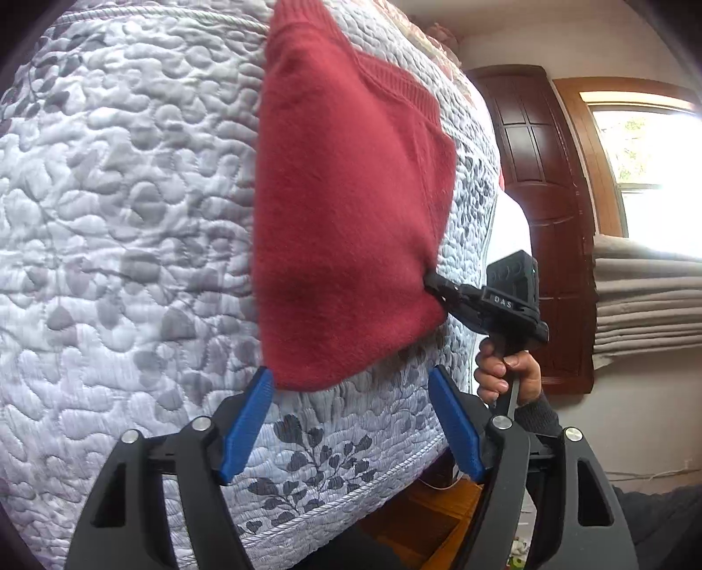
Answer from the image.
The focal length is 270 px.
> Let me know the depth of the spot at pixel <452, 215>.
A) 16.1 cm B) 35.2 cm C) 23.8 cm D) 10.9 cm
B) 35.2 cm
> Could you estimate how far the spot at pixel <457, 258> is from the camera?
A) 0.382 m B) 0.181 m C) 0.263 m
A) 0.382 m
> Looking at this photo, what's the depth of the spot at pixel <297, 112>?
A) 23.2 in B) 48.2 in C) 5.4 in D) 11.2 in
C) 5.4 in
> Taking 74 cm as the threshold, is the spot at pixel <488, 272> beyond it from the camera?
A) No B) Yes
A) No
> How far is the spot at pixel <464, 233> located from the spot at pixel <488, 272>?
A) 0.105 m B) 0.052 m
A) 0.105 m
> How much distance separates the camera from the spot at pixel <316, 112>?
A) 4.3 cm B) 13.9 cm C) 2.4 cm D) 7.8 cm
B) 13.9 cm
